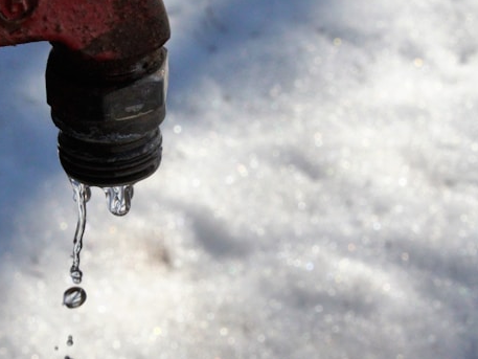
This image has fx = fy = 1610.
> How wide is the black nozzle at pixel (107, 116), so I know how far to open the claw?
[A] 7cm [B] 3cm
B
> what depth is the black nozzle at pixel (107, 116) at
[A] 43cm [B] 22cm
A
